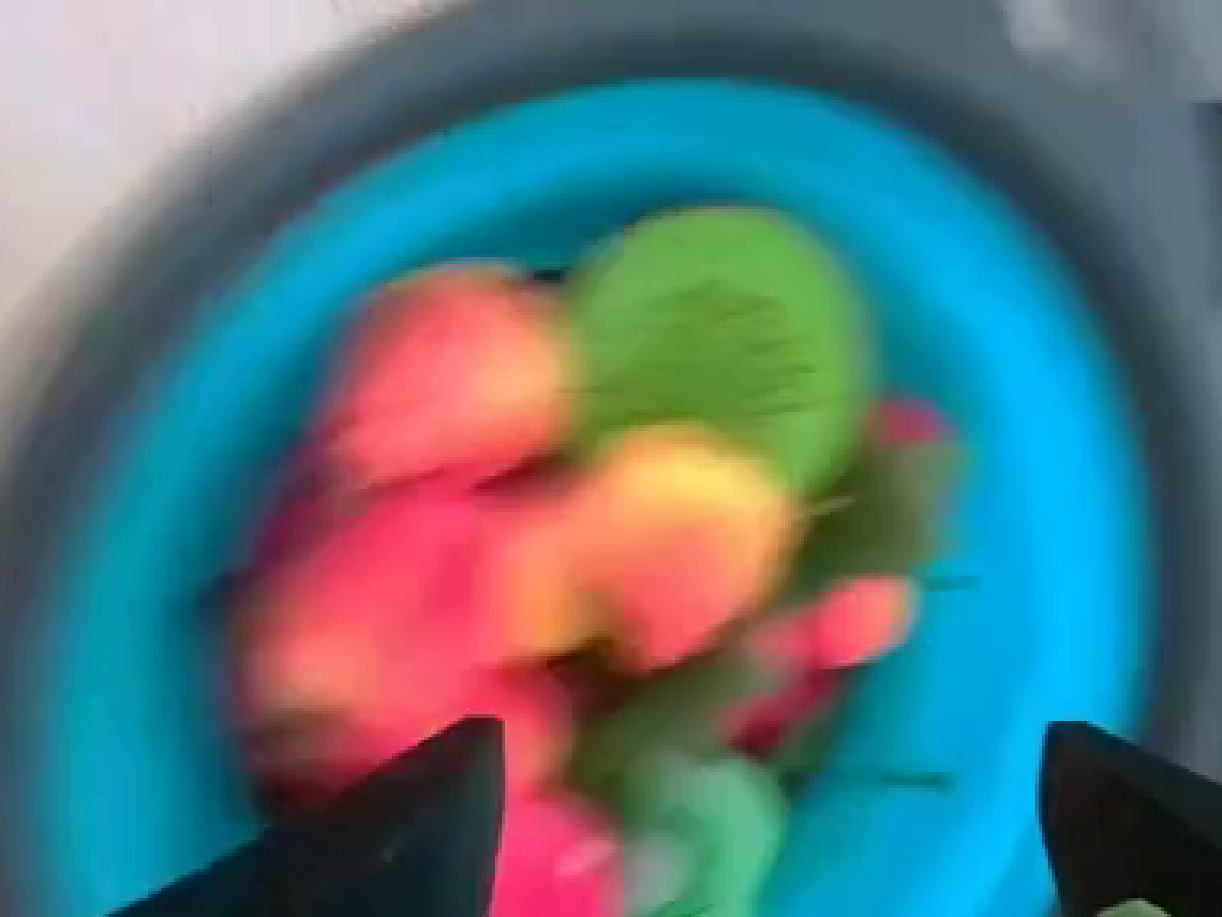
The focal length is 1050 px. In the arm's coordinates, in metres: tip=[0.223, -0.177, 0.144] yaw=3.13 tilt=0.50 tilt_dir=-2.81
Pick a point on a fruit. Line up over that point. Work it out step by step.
Fruit: at (583, 548)
Where the gripper would land: (609, 659)
Gap right in the picture ≈ -0.007 m
Gap up in the picture ≈ 0.018 m
Picture right, in the arm's axes = (cos(yaw), sin(yaw)) = (cos(3.13), sin(3.13)) = (-1.000, 0.012)
Picture up, in the arm's axes = (-sin(yaw), cos(yaw)) = (-0.012, -1.000)
Move = gap right · picture right + gap up · picture up = -0.007 · (-1.000, 0.012) + 0.018 · (-0.012, -1.000) = (0.007, -0.018) m
Goal = tip + move = (0.223, -0.177) + (0.007, -0.018) = (0.230, -0.195) m
Distance to move = √(0.007² + (-0.018)²) = 0.019 m
Lined up already (within 0.02 m)? 0.019 < 0.02, so yes
